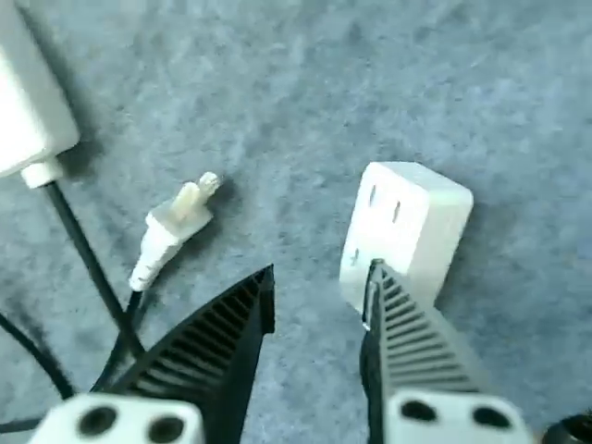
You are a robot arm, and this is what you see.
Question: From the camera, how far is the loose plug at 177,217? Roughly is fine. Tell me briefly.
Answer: Roughly 14 centimeters.

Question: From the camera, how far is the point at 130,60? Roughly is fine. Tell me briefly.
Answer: Roughly 14 centimeters.

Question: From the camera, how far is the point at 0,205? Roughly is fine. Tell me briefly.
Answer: Roughly 16 centimeters.

